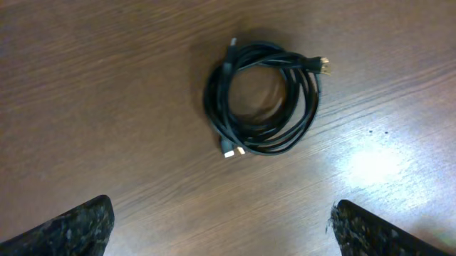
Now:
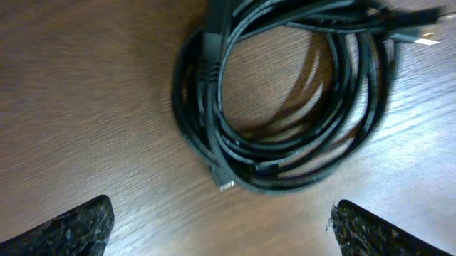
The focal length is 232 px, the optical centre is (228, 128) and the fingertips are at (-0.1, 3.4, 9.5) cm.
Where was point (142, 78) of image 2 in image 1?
[188, 88]
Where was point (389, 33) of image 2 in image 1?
[305, 68]
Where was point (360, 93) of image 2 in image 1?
[301, 99]
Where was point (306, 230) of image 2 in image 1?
[281, 196]
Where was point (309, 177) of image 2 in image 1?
[281, 146]
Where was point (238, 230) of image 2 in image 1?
[234, 192]
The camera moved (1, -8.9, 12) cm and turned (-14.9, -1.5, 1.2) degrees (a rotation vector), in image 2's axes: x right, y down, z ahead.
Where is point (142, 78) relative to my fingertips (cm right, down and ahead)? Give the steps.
In image 1: (188, 88)
Lens distortion: small
With the camera's turn undone = (188, 88) rotated by (14.9, 1.5, -1.2) degrees = (190, 23)
Disparity in y = 23 - 78 = -55 px
Pixels from centre = 23 - 128 = -105 px
Depth = (focal length * move down - pixels from centre * move ahead) / disparity = (232 * (-8.9) - (-105) * 12) / (-55) = (-2064.8 - (-1260)) / (-55) = -804.8 / (-55) = 14.6 cm
Right of the camera = (x - centre x) * depth / focal length = (142 - 228) * 14.6 / 232 = -5.4 cm
Down from the camera = (y - centre y) * depth / focal length = (78 - 128) * 14.6 / 232 = -3.1 cm
From the fingertips = (right, down, depth) - fingertips = (-5.4, -3.1, 14.6) - (-0.1, 3.4, 9.5) = (-5.3, -6.5, 5.1) cm
Would the fingertips close on that exact spot? no
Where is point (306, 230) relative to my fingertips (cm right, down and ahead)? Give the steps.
In image 1: (281, 196)
Lens distortion: small
With the camera's turn undone = (281, 196) rotated by (14.9, 1.5, -1.2) degrees = (286, 133)
Disparity in y = 133 - 230 = -97 px
Pixels from centre = 133 - 128 = 5 px
Depth = (focal length * move down - pixels from centre * move ahead) / disparity = (232 * (-8.9) - 5 * 12) / (-97) = (-2064.8 - 60) / (-97) = -2124.8 / (-97) = 21.9 cm
Right of the camera ≈ 7.5 cm
Down from the camera ≈ 9.8 cm
From the fingertips = (right, down, depth) - fingertips = (7.5, 9.8, 21.9) - (-0.1, 3.4, 9.5) = (7.6, 6.4, 12.4) cm
Would the fingertips close on that exact spot? no
